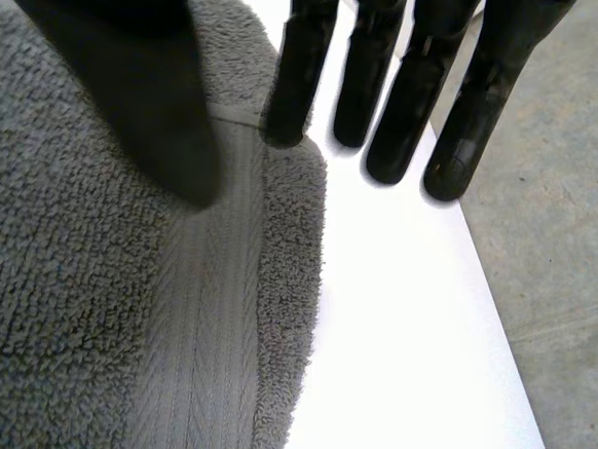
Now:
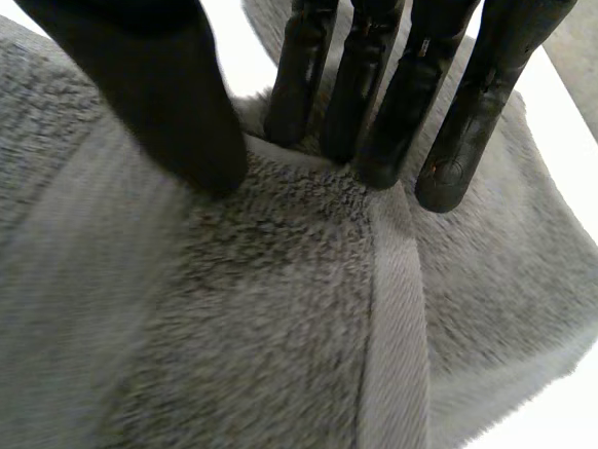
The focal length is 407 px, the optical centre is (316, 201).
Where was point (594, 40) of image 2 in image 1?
[528, 264]
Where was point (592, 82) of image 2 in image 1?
[523, 309]
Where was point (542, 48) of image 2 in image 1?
[476, 257]
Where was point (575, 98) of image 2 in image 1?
[505, 321]
